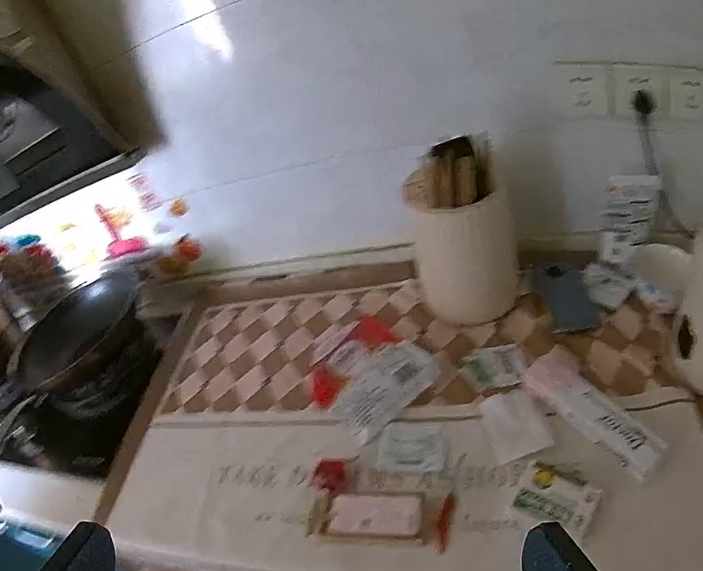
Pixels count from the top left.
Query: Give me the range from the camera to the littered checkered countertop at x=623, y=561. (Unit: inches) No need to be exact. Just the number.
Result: 15
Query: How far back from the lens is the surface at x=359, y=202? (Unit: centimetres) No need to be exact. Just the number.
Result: 82
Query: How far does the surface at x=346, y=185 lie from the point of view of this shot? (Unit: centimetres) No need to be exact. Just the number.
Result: 80
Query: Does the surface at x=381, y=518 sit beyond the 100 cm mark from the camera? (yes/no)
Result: No
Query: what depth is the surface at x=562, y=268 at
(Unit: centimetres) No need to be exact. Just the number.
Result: 75
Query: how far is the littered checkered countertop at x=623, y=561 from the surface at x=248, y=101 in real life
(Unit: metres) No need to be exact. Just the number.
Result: 0.79
